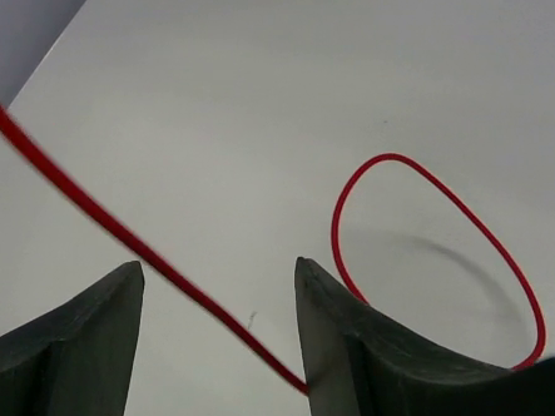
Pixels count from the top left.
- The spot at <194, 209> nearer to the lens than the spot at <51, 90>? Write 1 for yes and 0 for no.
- 1
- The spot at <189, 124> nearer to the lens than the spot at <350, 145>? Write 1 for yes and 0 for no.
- 0
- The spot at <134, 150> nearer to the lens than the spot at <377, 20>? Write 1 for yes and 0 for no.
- 0
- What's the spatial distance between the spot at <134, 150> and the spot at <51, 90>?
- 19cm.
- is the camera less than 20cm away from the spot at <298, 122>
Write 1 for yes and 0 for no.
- 0
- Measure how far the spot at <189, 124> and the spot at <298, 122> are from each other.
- 10cm.
